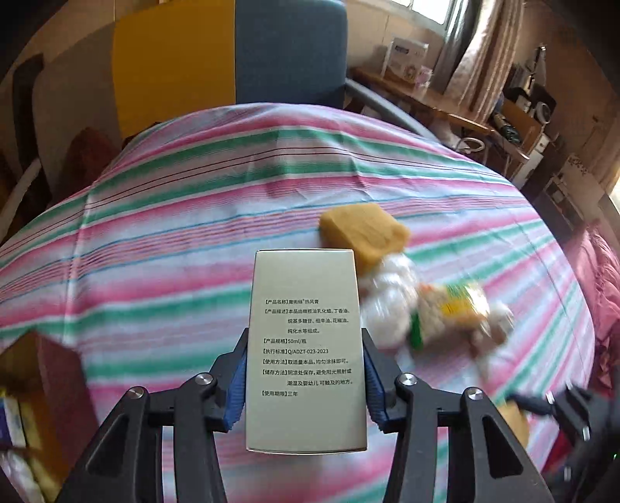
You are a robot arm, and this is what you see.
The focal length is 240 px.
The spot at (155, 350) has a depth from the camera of 15 cm.
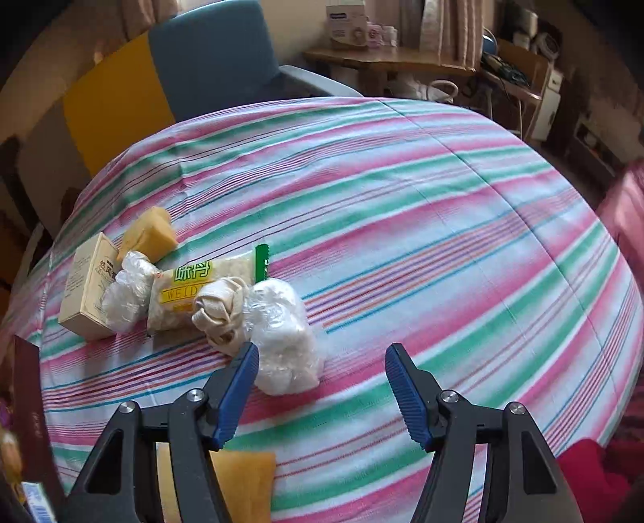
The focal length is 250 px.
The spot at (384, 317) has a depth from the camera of 17 cm.
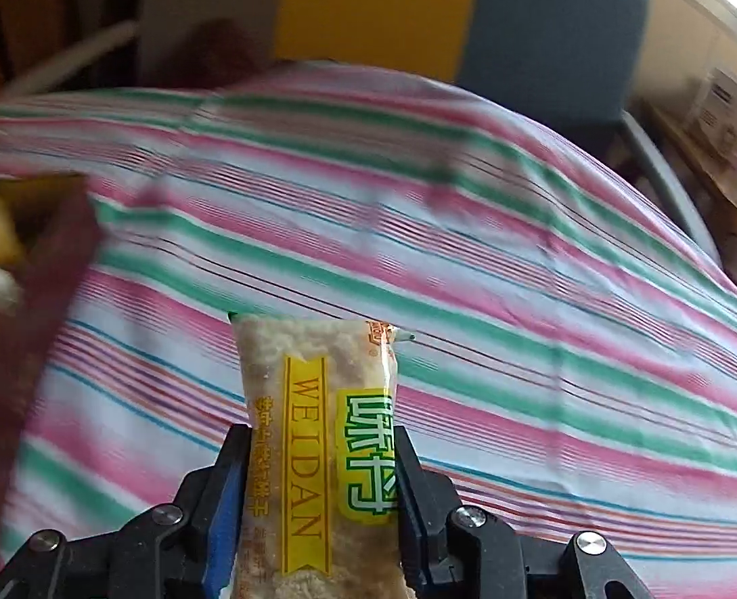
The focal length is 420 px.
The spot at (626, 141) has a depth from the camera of 70 cm.
